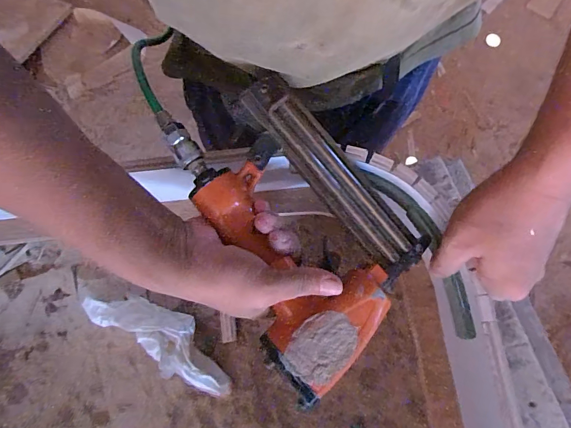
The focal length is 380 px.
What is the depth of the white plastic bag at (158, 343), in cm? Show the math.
Edge pixels: (86, 295), (220, 397)
Physical size ≈ 17.2 cm
Size in pixels = √((220 − 86)² + (397 − 295)²) = 168 px
Distance = focal length × physical size ÷ size in pixels = 380 × 17.2 ÷ 168 = 38.9 cm
